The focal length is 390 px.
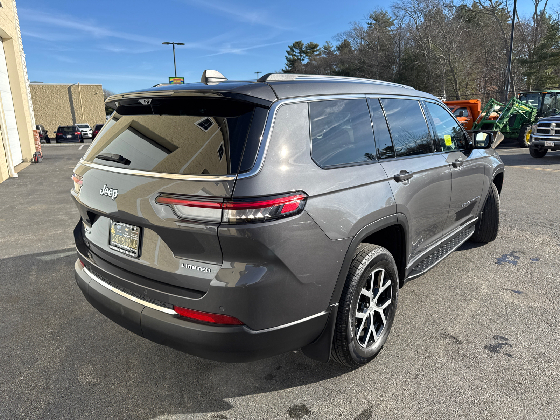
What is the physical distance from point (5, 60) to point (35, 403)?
17209 mm

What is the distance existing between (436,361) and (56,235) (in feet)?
17.8

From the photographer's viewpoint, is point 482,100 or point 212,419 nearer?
point 212,419

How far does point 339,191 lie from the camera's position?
2.27 m

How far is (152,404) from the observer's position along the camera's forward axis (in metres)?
2.38

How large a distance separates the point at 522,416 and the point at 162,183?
7.79 ft

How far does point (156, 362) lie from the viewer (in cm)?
278

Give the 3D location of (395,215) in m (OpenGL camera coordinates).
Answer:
(0.80, -0.04, -2.75)

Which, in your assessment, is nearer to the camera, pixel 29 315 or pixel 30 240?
pixel 29 315

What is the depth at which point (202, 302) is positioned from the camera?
200 cm

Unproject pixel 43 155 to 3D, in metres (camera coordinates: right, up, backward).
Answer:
(-12.61, 2.93, -21.05)

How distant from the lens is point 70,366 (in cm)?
274

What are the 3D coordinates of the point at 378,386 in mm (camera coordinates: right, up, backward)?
(626, -1124, -2504)

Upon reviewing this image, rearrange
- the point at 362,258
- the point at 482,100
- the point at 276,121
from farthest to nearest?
the point at 482,100, the point at 362,258, the point at 276,121

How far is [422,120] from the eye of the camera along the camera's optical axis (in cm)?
347

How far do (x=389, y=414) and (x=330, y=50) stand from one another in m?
79.1

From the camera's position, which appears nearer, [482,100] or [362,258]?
[362,258]

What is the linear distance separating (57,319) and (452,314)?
133 inches

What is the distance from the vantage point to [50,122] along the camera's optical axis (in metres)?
51.0

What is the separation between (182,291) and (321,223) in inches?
32.3

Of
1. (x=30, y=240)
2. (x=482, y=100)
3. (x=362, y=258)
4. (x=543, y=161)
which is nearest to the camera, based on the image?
(x=362, y=258)

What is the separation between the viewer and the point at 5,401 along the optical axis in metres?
2.41

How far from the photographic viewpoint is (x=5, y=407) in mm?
2352
